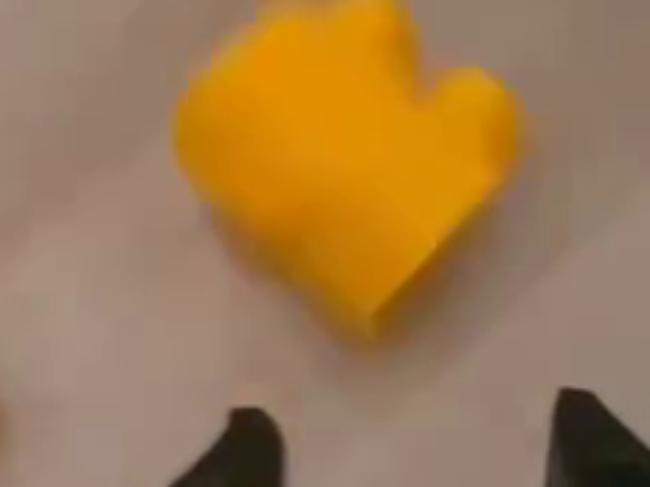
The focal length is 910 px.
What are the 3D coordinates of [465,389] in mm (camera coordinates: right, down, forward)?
(33, 35, 220)

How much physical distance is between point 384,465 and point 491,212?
7.1 cm

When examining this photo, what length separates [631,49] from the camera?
25.9 cm

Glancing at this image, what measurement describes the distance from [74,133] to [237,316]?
0.228 feet

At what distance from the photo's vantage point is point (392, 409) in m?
0.217

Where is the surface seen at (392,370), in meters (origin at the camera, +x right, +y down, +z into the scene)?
(0.016, 0.031, 0.221)

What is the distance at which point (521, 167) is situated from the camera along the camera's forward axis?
24.4cm

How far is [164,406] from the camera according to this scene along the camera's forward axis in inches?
8.48

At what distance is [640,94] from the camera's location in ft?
0.831

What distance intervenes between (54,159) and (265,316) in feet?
0.238

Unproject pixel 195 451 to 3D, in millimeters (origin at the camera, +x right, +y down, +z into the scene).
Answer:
(-31, 49, 211)

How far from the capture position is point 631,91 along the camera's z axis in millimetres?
254

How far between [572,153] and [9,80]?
0.502 feet

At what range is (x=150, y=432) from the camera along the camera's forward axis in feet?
0.698

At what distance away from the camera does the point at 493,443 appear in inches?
8.45

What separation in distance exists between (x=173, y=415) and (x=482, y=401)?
73 mm

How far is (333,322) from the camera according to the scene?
8.87 inches
